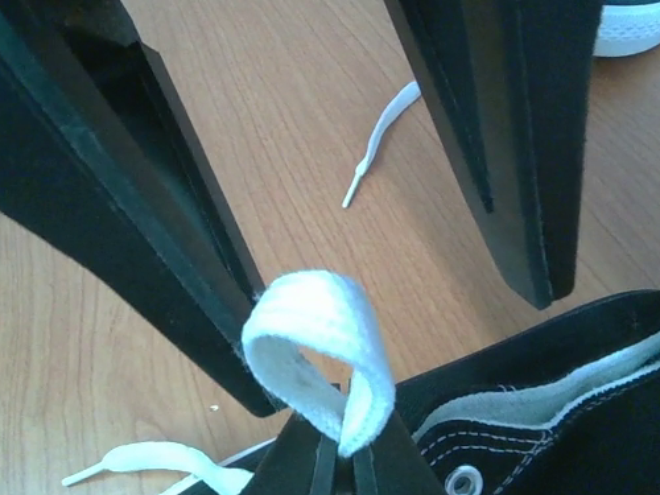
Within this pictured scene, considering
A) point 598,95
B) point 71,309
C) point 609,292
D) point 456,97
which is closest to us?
point 456,97

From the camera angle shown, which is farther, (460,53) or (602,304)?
(602,304)

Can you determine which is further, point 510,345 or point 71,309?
point 71,309

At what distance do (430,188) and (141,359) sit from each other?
0.148 meters

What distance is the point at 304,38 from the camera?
327 millimetres

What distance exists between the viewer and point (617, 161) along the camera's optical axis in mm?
239

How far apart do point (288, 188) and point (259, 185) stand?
0.015 meters

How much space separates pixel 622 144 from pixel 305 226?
0.158m

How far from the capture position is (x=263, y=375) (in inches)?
2.77

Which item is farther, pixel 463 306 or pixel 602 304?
pixel 463 306

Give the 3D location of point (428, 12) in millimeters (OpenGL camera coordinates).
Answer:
(17, 40, -86)

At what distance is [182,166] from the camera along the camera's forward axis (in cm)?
8.8

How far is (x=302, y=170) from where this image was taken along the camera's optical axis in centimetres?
26.1

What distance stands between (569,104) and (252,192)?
0.209 meters

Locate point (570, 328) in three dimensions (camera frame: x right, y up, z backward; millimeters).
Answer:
(78, -26, -167)

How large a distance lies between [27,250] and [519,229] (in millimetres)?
252

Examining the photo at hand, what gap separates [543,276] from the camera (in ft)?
0.247

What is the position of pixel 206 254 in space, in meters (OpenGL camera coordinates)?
(-0.017, -0.001, -0.070)

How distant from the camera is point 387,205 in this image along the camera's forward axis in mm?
242

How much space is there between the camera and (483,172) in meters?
0.083

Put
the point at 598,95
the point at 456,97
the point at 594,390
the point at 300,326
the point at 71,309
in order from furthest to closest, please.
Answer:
the point at 598,95 > the point at 71,309 > the point at 594,390 > the point at 456,97 > the point at 300,326

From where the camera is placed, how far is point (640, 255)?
21.0 centimetres

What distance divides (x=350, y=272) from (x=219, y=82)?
161mm
